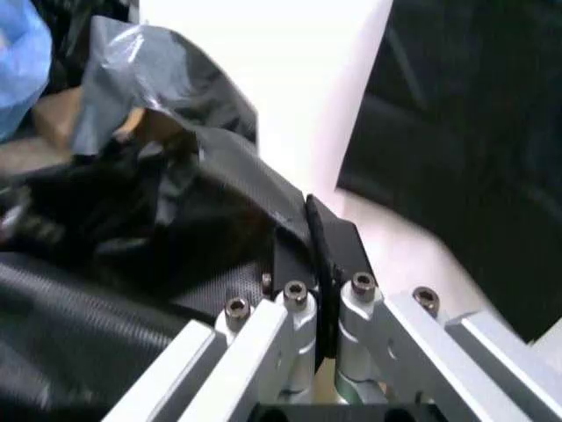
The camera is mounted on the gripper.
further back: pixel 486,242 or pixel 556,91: pixel 486,242
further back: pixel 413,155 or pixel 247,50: pixel 247,50
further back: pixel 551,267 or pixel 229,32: pixel 229,32
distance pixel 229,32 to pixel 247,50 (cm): 5
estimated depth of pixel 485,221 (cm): 36
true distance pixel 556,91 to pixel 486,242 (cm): 14
